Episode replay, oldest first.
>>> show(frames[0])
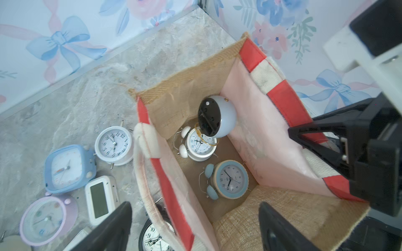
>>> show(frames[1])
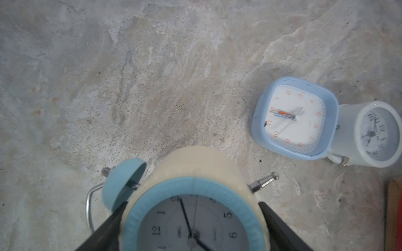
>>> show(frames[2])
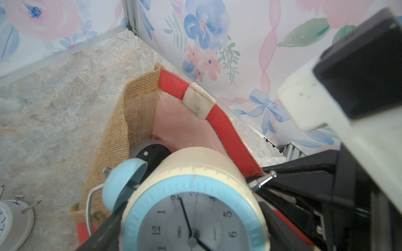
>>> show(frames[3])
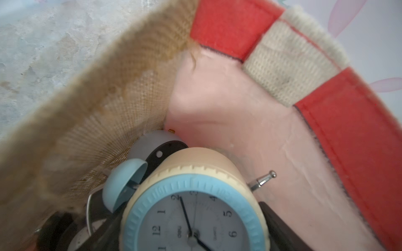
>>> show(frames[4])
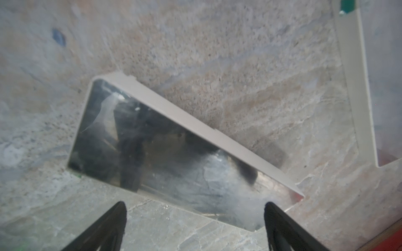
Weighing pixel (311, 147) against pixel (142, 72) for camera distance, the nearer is pixel (142, 72).
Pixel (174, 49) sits 3.3 in from the camera.
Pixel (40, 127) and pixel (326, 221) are 12.0 in apart.
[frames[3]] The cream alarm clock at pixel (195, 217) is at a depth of 3.3 in.
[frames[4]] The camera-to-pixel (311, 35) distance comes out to 3.8 in.
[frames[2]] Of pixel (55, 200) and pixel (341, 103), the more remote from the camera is pixel (55, 200).
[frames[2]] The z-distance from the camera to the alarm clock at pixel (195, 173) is 2.9 in.
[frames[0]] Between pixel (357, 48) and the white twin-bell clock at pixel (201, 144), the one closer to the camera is pixel (357, 48).
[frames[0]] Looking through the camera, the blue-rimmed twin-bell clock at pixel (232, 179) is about 13.1 in away.
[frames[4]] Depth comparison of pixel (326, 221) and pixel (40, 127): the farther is pixel (326, 221).
